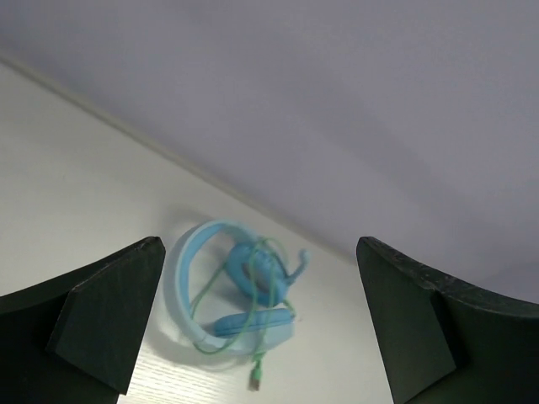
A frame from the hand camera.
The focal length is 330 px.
finger-to-padded ear cup at <268, 267> gap: 37.3cm
